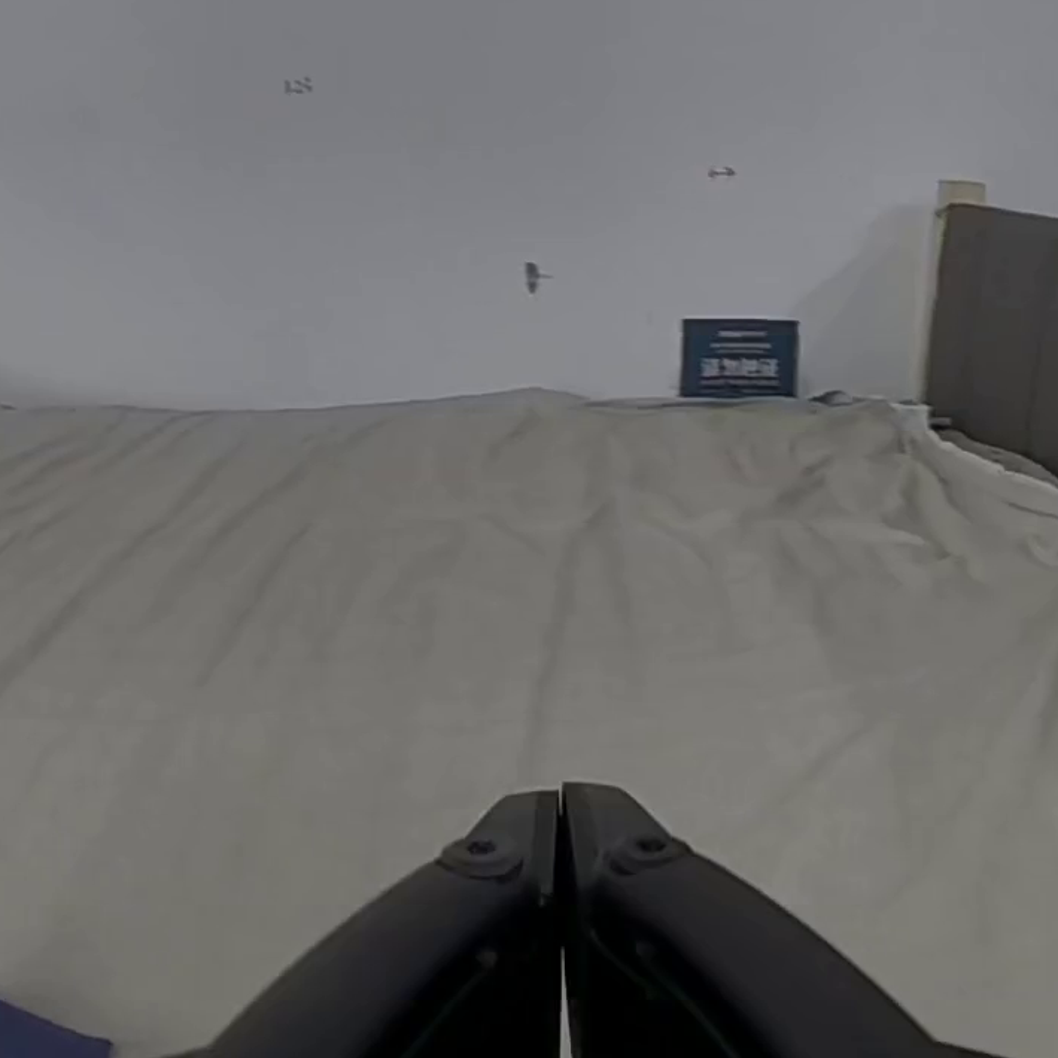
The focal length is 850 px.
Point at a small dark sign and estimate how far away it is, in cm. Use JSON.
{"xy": [730, 352], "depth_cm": 125.6}
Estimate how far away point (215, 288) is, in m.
1.195
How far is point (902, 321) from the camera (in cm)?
124.9
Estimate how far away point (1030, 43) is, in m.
1.115
